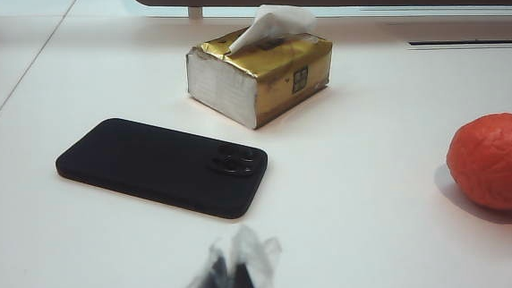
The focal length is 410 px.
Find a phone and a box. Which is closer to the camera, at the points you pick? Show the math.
Phone: pixel (185, 170), depth ≈ 32.6 cm
Box: pixel (253, 84), depth ≈ 37.2 cm
Depths: 32.6 < 37.2
Answer: phone
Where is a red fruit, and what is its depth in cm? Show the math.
Location: (498, 151)
Opposite edges: (496, 114), (496, 208)
Size in the image = 208 − 114 = 94 px
Actual size ≈ 6.9 cm
Distance from the camera = focal length × actual size / size in the image = 410 × 6.9 / 94 = 30.1 cm
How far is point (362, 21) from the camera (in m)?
0.699
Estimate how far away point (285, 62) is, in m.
0.401
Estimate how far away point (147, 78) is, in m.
0.480
